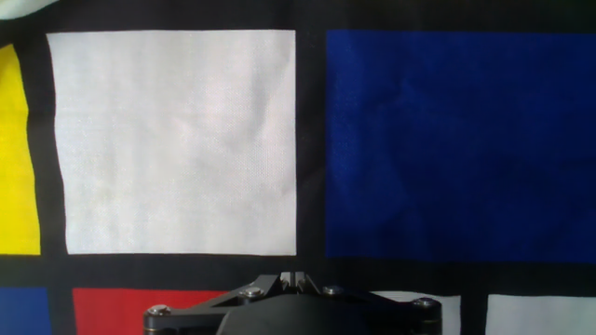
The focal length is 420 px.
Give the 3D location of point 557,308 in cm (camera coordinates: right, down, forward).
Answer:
(18.4, 10.4, 30.3)

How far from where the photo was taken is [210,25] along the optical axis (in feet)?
0.911

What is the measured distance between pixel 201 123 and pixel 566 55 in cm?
24.3

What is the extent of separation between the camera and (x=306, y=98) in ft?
0.931

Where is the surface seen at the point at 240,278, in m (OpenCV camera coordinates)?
(-0.044, 0.084, 0.307)

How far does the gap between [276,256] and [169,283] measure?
0.082 metres

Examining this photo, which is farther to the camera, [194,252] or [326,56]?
[194,252]

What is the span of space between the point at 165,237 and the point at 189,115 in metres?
0.091

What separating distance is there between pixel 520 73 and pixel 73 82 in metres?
0.298

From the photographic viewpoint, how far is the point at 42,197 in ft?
1.000

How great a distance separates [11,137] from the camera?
298 millimetres

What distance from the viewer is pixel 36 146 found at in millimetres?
298

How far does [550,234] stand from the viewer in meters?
0.293

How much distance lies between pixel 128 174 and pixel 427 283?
0.228 m

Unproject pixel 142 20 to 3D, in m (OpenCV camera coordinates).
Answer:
(-0.105, -0.095, 0.279)

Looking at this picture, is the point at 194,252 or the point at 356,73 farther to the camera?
the point at 194,252

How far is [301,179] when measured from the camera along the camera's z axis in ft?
0.964

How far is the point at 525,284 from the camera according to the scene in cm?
30.1

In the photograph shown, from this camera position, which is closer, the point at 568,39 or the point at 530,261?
the point at 568,39

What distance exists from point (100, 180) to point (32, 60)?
0.093 m

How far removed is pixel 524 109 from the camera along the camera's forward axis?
278mm
